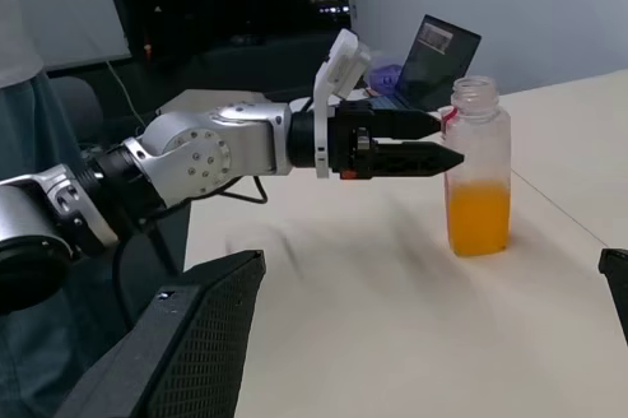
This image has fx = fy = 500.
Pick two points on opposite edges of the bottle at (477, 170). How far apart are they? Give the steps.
Real size ≈ 15.6 cm
Edges: (477, 77), (477, 255)
Size in pixels = 255 - 77 = 178 px
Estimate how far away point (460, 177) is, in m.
0.41
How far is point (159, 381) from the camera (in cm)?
6.0
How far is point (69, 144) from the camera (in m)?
0.86
